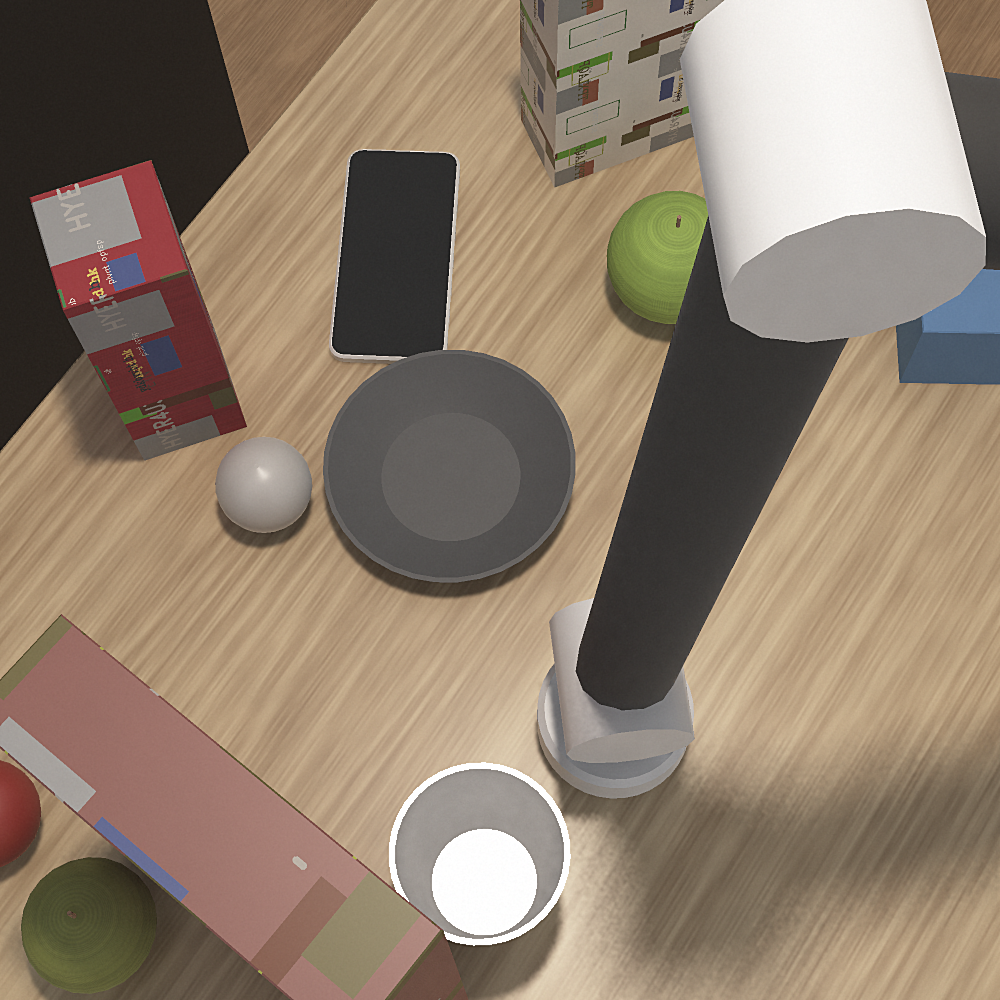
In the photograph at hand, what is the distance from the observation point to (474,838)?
94.9cm

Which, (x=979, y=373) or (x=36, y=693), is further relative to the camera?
(x=979, y=373)

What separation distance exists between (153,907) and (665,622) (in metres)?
0.36

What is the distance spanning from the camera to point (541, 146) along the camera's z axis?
1100mm

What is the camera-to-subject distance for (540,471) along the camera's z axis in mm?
1023

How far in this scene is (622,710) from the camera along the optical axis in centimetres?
84.8

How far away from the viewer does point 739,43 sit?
0.43 meters

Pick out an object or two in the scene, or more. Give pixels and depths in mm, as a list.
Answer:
- cup (480,852): 946 mm
- plate (449,466): 1033 mm

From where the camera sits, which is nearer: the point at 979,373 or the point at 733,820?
the point at 733,820

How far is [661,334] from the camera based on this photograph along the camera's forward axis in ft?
3.50

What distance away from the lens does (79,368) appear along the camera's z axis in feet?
3.50

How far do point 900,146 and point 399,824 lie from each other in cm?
54.0

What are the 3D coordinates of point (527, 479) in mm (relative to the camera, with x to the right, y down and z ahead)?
(17, -12, 1026)

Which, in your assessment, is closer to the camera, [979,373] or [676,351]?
[676,351]

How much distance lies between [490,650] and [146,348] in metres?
0.26

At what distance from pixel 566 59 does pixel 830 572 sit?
33.8 cm

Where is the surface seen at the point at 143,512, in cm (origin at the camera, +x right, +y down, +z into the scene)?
(-21.6, 0.8, 102.9)

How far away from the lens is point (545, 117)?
106.0 cm
